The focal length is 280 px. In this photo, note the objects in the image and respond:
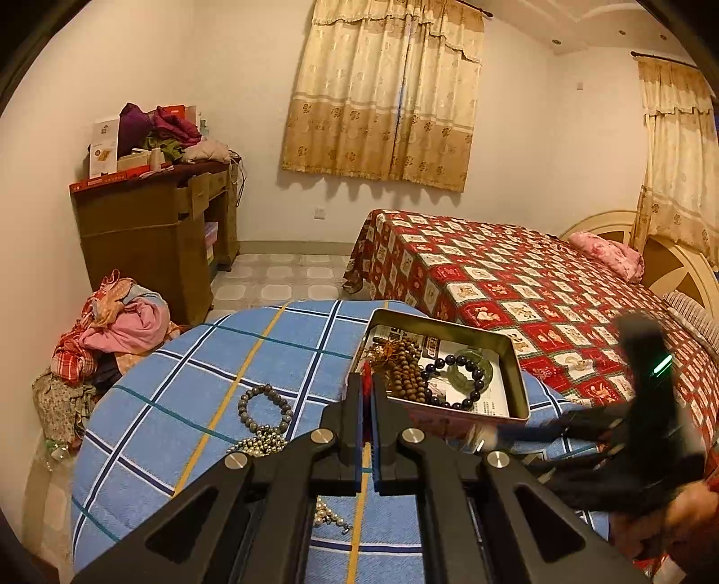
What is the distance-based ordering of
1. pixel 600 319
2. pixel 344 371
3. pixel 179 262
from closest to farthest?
pixel 344 371 → pixel 600 319 → pixel 179 262

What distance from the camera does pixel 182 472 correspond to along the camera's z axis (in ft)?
0.589

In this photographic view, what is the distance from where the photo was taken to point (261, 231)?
2.086 m

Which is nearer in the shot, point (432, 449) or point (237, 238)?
point (432, 449)

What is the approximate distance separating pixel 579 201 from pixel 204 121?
10.319 feet

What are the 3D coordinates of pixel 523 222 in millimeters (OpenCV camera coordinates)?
(1660, -906, 2411)

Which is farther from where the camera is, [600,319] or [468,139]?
[468,139]

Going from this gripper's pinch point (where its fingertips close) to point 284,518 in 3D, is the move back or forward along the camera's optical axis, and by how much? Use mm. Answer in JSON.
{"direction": "back", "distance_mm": 84}

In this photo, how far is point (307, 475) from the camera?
0.062m

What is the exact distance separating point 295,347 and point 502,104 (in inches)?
106.92

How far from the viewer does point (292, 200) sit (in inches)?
79.07

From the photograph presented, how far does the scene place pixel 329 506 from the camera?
190 mm

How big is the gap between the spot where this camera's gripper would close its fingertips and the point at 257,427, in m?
0.174

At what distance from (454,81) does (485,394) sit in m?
2.427

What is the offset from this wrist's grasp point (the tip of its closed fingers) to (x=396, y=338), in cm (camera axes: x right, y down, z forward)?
(4.8, 0.5, 25.6)

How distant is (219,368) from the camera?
0.297 metres

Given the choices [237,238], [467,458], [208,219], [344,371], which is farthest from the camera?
[237,238]

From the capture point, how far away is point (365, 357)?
0.346 meters

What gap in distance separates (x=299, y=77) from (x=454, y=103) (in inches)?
48.60

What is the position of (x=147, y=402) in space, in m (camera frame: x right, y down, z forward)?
(-0.239, 0.103, 0.225)

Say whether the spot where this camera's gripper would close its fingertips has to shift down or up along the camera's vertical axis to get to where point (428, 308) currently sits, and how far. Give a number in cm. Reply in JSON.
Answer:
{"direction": "up", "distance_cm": 3.7}

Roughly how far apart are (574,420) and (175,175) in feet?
3.972

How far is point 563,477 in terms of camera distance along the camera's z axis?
11.4 cm

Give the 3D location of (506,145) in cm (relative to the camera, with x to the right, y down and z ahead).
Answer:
(132.5, -151.0, 196.4)

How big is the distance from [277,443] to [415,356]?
0.625 feet

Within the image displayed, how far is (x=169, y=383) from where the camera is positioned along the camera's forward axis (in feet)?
0.843

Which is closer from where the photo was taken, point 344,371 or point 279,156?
point 344,371
